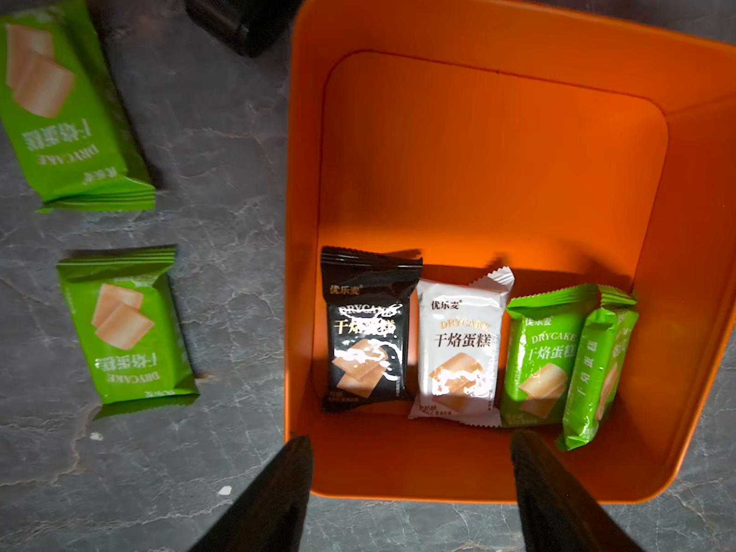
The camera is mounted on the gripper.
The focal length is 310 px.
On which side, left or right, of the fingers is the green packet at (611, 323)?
Right.
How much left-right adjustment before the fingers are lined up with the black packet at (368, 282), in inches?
Left by 0.9 inches.
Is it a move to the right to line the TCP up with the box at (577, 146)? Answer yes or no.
Yes.
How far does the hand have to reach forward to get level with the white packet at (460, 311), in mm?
About 78 millimeters.
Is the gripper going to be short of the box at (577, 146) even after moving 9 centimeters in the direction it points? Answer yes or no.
Yes.
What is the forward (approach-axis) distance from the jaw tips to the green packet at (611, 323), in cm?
About 6.3 centimeters.
